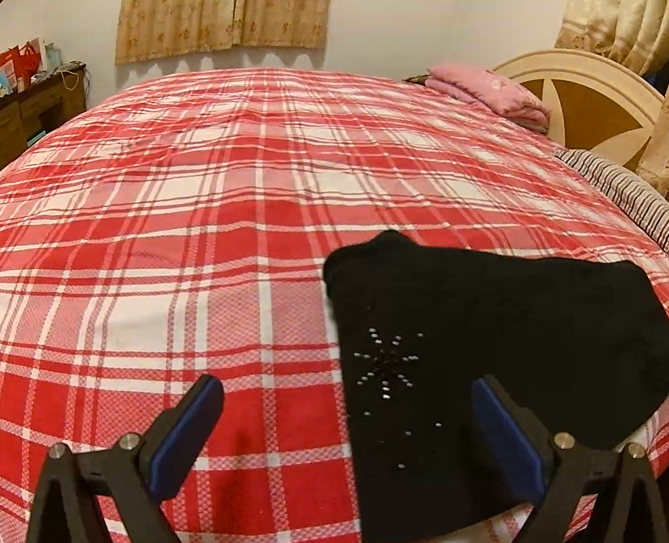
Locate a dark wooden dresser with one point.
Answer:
[15, 124]

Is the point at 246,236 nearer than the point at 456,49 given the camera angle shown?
Yes

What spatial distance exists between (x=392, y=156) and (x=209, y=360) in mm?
342

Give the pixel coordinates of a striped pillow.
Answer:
[639,202]

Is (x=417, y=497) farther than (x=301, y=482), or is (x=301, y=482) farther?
(x=301, y=482)

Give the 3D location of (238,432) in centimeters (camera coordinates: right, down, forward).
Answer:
(-4.7, 7.7, 12.5)

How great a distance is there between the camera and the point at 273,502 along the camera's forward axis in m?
0.106

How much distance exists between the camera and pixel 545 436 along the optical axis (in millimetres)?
60

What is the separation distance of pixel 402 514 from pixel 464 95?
4.747 feet

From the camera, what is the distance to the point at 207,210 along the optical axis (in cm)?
23.5

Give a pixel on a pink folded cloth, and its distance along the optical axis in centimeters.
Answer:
(492, 92), 96.8 centimeters

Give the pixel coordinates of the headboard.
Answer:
(595,99)

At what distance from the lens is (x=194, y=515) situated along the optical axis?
0.304ft

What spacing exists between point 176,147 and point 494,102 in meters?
1.191

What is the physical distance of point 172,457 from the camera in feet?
0.210

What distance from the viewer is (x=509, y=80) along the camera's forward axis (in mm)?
1013

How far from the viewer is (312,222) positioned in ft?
0.793

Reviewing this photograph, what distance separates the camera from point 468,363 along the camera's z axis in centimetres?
12.7

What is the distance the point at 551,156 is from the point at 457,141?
45.8 centimetres

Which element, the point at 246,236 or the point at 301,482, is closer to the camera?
the point at 301,482

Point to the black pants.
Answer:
(492, 349)

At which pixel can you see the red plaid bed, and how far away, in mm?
(207,251), 200 mm

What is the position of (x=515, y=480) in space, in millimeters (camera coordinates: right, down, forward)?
(51, 59, 58)
